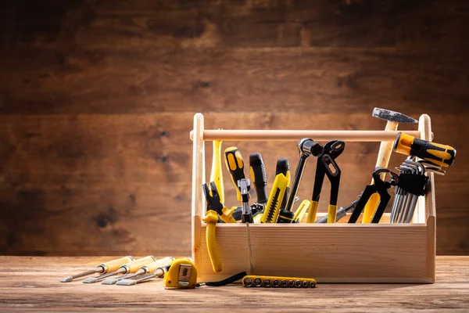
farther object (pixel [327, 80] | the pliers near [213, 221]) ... Pixel [327, 80]
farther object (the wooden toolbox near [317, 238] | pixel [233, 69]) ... Pixel [233, 69]
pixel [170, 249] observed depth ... 199 centimetres
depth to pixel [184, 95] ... 197 centimetres
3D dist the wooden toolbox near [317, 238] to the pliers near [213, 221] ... 18 centimetres
